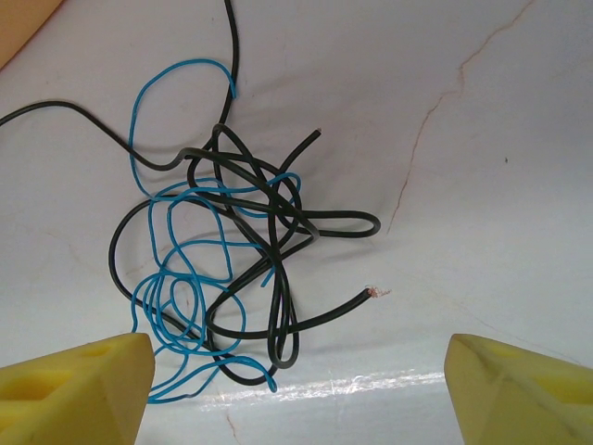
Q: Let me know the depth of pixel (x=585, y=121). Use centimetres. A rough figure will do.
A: 16
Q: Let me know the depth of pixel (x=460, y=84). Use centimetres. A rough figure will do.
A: 17
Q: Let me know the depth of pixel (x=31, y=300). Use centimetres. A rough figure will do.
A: 24
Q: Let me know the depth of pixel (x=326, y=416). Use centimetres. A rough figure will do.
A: 20
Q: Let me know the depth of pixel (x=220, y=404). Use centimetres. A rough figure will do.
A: 21
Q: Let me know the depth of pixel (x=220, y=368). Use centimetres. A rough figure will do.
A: 21
